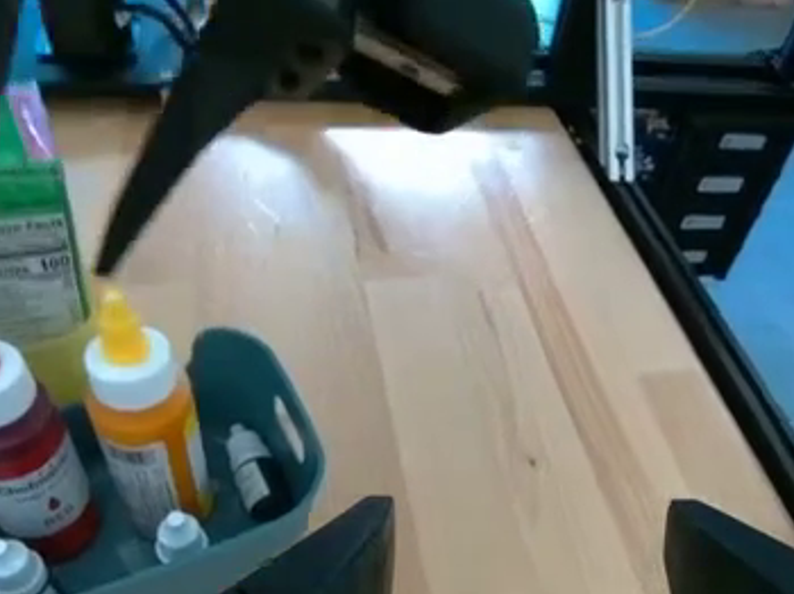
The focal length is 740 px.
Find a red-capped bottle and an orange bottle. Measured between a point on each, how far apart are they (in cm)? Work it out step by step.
Red-capped bottle: pixel (7, 440), depth: about 23.8 cm
Orange bottle: pixel (146, 422), depth: about 25.1 cm
Gap in the image plane: about 4.0 cm
Depth gap = 25.1 - 23.8 = 1.3 cm
Total distance = sqrt(gap in the image plane^2 + depth gap^2) = sqrt(4.0^2 + 1.3^2) = 4.2 cm
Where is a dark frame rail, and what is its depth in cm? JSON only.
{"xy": [638, 191], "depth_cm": 54.0}
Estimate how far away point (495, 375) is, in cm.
40.0
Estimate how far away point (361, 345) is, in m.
0.40
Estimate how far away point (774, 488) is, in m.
0.38
